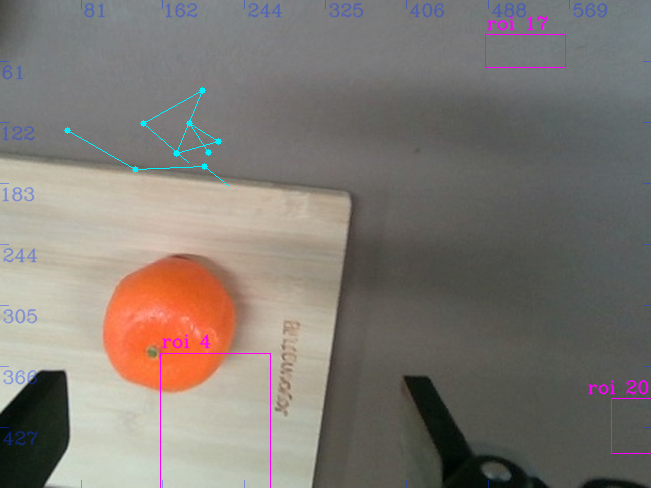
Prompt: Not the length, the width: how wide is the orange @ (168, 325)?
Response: approximately 7.5cm

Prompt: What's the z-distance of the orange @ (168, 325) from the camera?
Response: approximately 30.4cm

